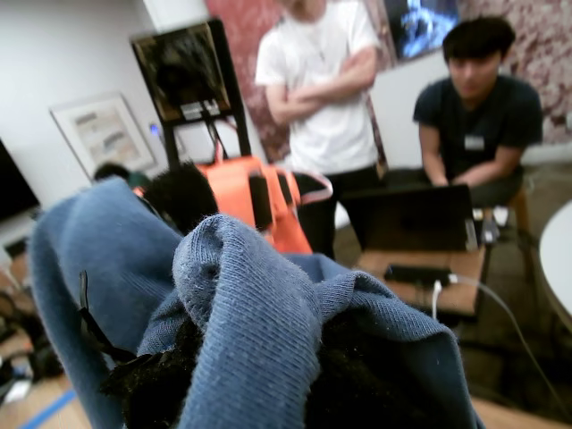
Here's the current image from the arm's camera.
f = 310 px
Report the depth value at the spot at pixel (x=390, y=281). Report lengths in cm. 83.2 cm
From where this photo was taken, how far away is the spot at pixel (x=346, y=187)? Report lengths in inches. 47.9 in
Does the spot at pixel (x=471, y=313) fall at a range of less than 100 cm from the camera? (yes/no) yes
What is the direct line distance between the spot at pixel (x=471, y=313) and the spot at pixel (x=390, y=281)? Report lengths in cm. 19.8 cm
